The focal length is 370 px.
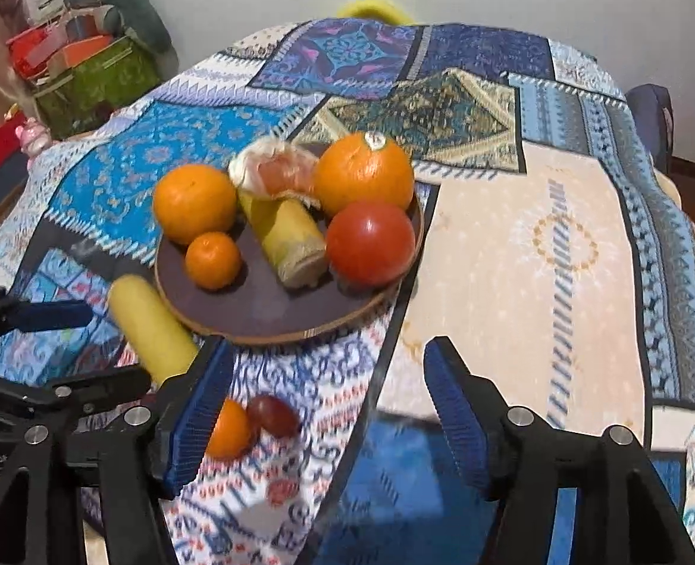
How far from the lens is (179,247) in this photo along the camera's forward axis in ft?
0.85

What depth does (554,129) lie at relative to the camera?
341 millimetres

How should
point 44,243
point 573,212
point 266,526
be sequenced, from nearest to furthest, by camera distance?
point 266,526 < point 573,212 < point 44,243

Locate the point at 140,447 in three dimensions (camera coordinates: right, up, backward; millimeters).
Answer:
(-45, -38, -67)

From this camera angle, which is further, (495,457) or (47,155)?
(47,155)

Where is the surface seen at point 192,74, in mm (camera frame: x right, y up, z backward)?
(-233, 314, -458)

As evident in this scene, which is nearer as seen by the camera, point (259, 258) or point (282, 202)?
point (282, 202)

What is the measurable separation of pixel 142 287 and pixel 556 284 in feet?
0.90

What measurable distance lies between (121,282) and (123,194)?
15.2 cm

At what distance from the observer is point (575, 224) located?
24.3 centimetres

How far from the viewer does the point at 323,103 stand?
1.328 feet

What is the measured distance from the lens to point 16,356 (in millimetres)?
203

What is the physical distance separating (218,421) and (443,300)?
0.15 metres

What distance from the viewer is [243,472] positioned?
163mm

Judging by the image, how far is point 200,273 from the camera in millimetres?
222

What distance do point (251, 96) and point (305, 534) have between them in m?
0.47

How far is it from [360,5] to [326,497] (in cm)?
136.5

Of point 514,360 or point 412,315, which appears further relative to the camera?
point 412,315

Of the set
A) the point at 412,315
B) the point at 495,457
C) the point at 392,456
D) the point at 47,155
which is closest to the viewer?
the point at 495,457

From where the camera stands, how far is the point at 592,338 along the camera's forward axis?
192mm

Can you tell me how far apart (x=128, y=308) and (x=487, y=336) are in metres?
0.22

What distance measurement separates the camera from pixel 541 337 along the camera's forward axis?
19.8 cm

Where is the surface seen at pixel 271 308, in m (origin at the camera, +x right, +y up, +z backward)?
(-0.047, -0.016, -0.226)
